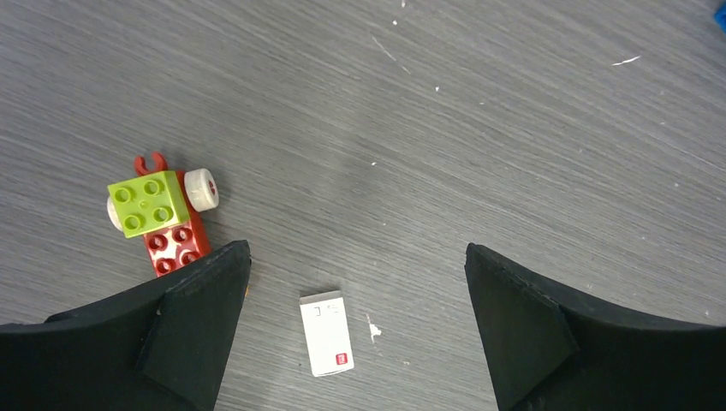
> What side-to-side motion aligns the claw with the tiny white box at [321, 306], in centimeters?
2.6 cm left.
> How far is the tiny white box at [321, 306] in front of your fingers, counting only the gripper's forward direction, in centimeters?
Approx. 3.1 cm.
